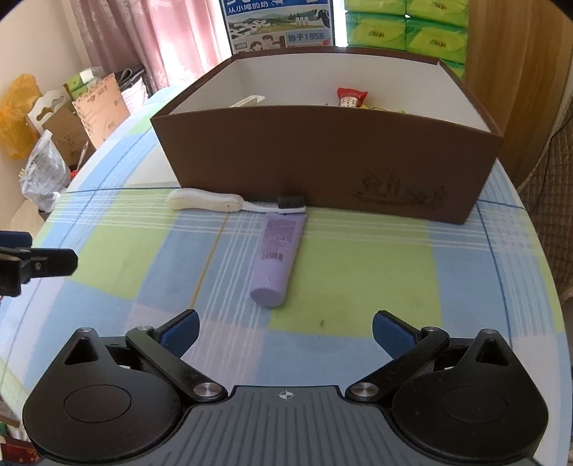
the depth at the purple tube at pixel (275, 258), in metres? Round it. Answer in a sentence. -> Looking through the camera, the purple tube at pixel (275, 258) is about 0.23 m away.
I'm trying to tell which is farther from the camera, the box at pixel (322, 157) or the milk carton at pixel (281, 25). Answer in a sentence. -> Of the box at pixel (322, 157) and the milk carton at pixel (281, 25), the camera is farther from the milk carton.
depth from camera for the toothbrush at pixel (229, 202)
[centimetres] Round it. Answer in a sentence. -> From where the picture was taken, the toothbrush at pixel (229, 202) is about 29 cm away.
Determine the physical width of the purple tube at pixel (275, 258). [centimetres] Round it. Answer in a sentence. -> The real-world width of the purple tube at pixel (275, 258) is close to 3 cm.
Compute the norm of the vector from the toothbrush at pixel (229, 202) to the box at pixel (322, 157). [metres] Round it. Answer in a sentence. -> As the crow flies, the toothbrush at pixel (229, 202) to the box at pixel (322, 157) is 0.12 m.
